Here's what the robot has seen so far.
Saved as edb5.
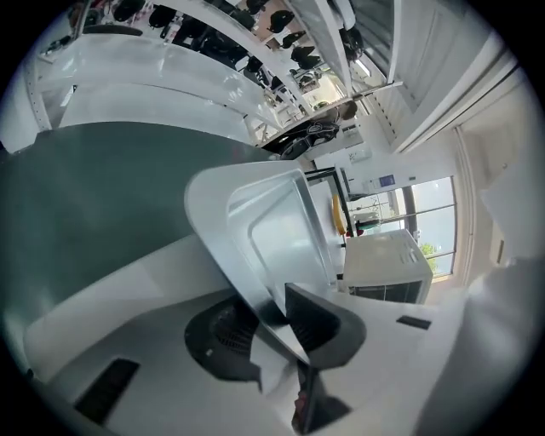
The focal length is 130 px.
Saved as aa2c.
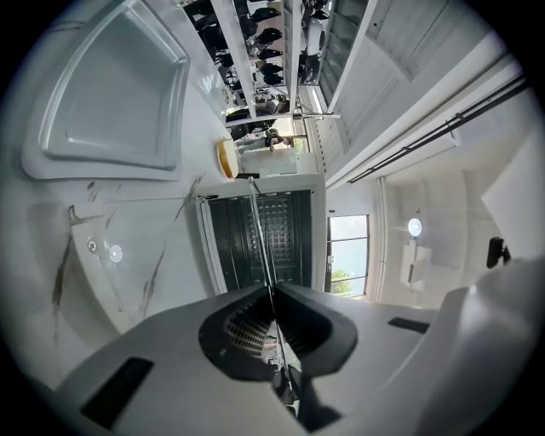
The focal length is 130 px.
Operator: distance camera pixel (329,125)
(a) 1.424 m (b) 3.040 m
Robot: b
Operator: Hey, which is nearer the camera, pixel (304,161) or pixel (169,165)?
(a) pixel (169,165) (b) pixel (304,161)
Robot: a
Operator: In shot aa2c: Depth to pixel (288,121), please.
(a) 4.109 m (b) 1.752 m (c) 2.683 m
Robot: a
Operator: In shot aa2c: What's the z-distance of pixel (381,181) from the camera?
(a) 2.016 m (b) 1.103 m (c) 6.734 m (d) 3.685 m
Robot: d
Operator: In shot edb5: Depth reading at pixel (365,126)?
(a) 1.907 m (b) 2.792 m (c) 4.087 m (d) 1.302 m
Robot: b
